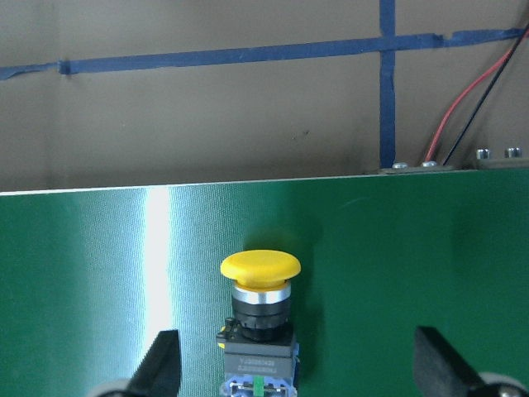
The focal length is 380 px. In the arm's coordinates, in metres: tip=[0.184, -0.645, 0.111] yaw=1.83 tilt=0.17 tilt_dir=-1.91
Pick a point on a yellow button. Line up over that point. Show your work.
Yellow button: at (259, 269)
Where the gripper would land: (301, 307)
Offset right in the image ≈ -0.018 m
Offset up in the image ≈ 0.025 m
Image right, in the arm's axes = (cos(yaw), sin(yaw)) = (cos(1.83), sin(1.83)) = (-0.256, 0.967)
Image up, in the arm's axes = (-sin(yaw), cos(yaw)) = (-0.967, -0.256)
Move = offset right × image right + offset up × image up = -0.018 × (-0.256, 0.967) + 0.025 × (-0.967, -0.256) = (-0.020, -0.024) m
New position = tip + move = (0.184, -0.645) + (-0.020, -0.024) = (0.164, -0.669) m
Distance to move = √((-0.020)² + (-0.024)²) = 0.031 m
Lined up before moving (within 0.02 m)? 0.031 ≥ 0.02, so no
